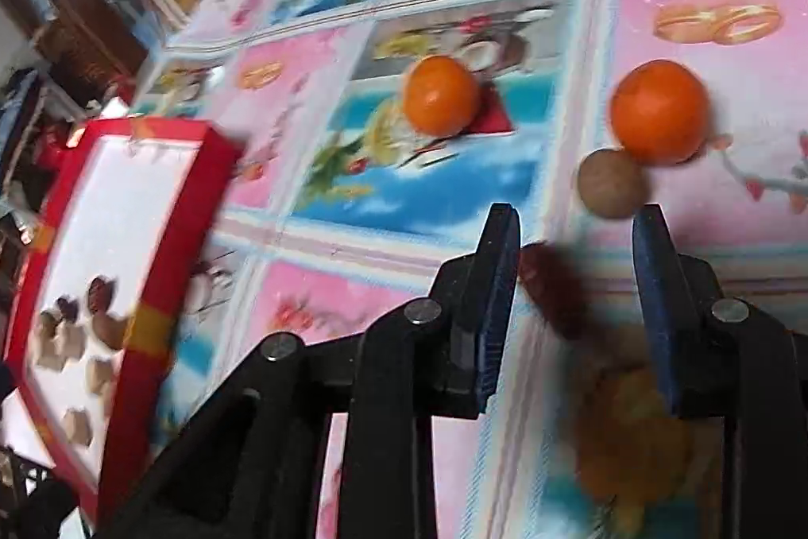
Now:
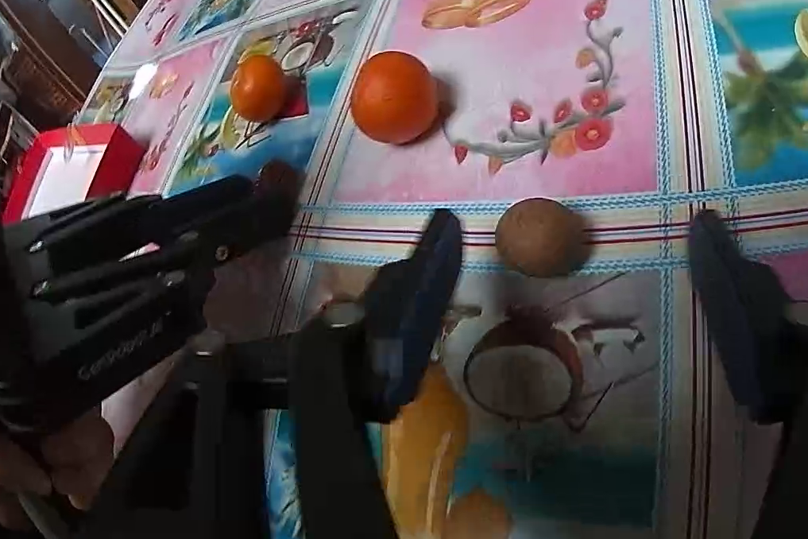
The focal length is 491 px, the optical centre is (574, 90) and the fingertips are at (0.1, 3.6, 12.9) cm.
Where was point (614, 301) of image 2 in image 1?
out of view
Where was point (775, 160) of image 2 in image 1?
out of view
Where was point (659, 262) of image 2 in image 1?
out of view
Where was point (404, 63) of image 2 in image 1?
[681, 79]
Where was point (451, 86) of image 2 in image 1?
[712, 110]
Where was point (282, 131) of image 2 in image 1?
[476, 150]
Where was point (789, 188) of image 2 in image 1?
out of view
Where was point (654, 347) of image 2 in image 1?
out of view
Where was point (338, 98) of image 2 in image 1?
[556, 115]
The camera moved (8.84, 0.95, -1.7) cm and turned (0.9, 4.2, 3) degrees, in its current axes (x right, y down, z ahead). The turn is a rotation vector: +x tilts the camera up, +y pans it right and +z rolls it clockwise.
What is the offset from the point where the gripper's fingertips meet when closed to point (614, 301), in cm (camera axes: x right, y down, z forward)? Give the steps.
Same point in image 1: out of view, so can't triangulate
Depth by eye ≈ 12.1 cm
Right of the camera ≈ 1.0 cm
Down from the camera ≈ 5.6 cm
Offset = (right, down, depth) - fingertips = (1.0, 5.6, 12.1) - (0.1, 3.6, 12.9) = (0.9, 2.0, -0.8) cm
Between the fingers? maybe
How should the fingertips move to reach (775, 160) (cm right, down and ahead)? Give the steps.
Same point in image 1: out of view, so can't triangulate
Depth by eye ≈ 13.4 cm
Right of the camera ≈ 5.9 cm
Down from the camera ≈ 2.1 cm
Offset = (right, down, depth) - fingertips = (5.9, 2.1, 13.4) - (0.1, 3.6, 12.9) = (5.8, -1.5, 0.5) cm
Between the fingers? no
